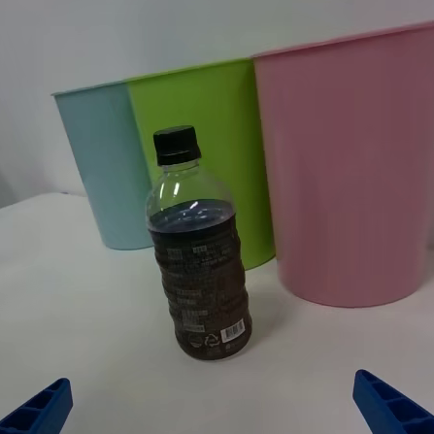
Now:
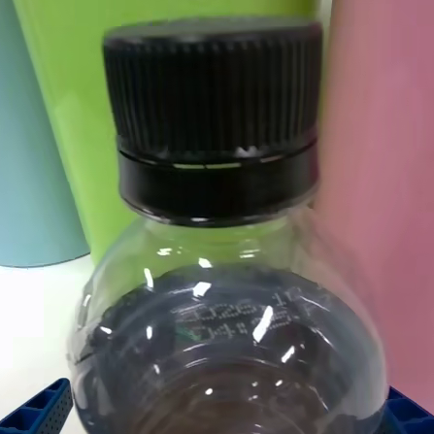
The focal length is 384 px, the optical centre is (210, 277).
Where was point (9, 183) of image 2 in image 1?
[123, 197]
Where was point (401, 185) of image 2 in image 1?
[282, 175]
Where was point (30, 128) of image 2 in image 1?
[135, 168]
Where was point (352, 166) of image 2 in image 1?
[269, 170]
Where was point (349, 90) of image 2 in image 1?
[263, 138]
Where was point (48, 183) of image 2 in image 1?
[142, 198]
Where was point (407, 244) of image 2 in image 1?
[290, 201]
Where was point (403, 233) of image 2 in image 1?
[288, 196]
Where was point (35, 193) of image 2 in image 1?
[135, 203]
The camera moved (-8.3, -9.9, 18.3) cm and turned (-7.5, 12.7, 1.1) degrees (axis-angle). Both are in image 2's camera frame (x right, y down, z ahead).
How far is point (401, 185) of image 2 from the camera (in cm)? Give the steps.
In image 1: (282, 175)
Lens distortion: small
With the camera's turn undone = (282, 175) rotated by (7.5, -12.7, -1.1) degrees = (195, 120)
Parallax in x = 195 - 401 = -206 px
Pixels from centre = 195 - 210 = -15 px
Depth = (focal length * move right - pixels from centre * move ahead) / parallax = (384 * (-8.3) - (-15) * 18.3) / (-206) = (-3187.2 - (-274.5)) / (-206) = -2912.7 / (-206) = 14.1 cm
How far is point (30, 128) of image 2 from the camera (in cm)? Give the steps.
In image 1: (135, 168)
Lens distortion: small
With the camera's turn undone = (135, 168) rotated by (7.5, -12.7, -1.1) degrees = (32, 103)
Parallax in y = 103 - 128 = -25 px
Pixels from centre = 103 - 277 = -174 px
Depth = (focal length * move down - pixels from centre * move ahead) / parallax = (384 * (-9.9) - (-174) * 18.3) / (-25) = (-3801.6 - (-3184.2)) / (-25) = -617.4 / (-25) = 24.7 cm
